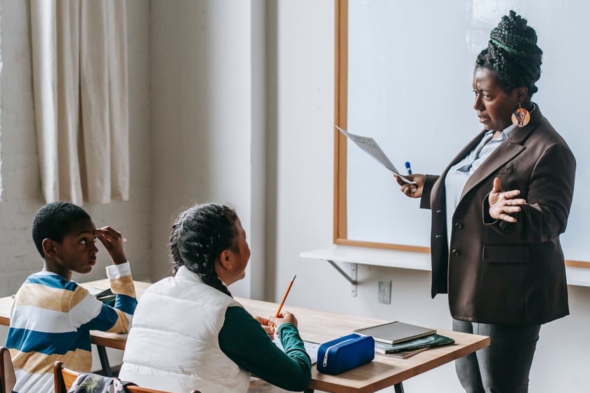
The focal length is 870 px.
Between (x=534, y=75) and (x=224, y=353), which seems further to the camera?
(x=534, y=75)

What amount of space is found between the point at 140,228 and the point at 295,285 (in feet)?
3.09

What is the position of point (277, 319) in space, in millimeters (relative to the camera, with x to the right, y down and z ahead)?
(-51, 366, 2604)

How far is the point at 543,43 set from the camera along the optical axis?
3557mm

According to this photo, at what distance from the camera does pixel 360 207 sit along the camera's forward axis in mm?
4067

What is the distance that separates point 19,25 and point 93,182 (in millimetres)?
800

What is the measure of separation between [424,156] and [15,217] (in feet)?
6.21

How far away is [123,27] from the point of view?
14.2 feet

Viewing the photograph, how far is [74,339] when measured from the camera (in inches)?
96.2

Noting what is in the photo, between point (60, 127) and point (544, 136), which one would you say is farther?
point (60, 127)

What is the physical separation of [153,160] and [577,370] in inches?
95.1

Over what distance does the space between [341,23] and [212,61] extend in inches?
30.1

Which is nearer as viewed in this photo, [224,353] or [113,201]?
[224,353]

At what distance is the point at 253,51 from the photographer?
430 centimetres

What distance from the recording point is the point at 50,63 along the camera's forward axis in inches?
157

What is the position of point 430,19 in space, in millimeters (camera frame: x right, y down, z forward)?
(593, -778, 3814)

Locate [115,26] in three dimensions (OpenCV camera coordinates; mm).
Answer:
(-887, -842, 4323)

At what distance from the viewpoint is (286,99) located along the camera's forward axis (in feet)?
14.2

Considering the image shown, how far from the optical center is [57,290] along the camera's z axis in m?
2.46

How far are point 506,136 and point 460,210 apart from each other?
369 mm

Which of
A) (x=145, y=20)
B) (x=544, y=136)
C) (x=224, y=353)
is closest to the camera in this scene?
(x=224, y=353)

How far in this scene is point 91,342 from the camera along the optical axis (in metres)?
2.65

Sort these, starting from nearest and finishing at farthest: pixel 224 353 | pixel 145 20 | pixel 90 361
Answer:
pixel 224 353
pixel 90 361
pixel 145 20
